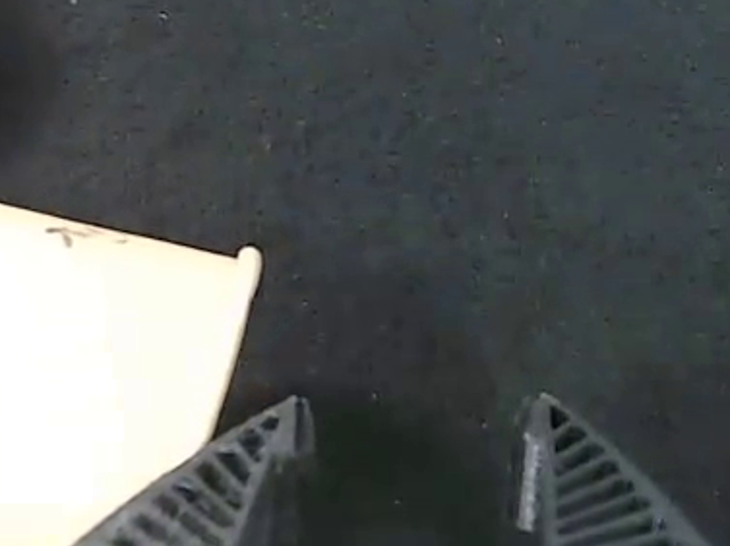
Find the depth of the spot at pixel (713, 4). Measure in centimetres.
21.2 centimetres.
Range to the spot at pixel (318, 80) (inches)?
8.3 inches.
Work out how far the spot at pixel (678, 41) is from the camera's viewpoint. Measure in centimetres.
20.8 centimetres.
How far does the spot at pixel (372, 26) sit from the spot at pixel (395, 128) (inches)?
1.2 inches.
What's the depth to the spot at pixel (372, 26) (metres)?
0.216 metres.
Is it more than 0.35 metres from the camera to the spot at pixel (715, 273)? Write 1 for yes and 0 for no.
0
